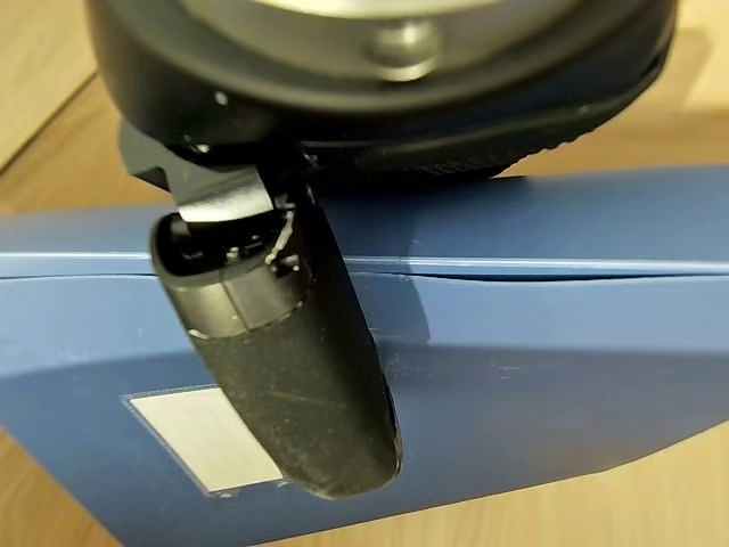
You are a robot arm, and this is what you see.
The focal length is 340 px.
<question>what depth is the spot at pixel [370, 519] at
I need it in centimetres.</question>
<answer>17</answer>
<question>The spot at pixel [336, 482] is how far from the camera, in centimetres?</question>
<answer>7</answer>
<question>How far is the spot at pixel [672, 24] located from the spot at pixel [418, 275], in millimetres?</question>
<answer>59</answer>
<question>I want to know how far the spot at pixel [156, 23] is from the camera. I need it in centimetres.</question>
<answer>4</answer>
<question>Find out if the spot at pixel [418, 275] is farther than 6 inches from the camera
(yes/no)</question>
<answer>No</answer>
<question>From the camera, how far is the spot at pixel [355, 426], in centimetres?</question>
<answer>7</answer>
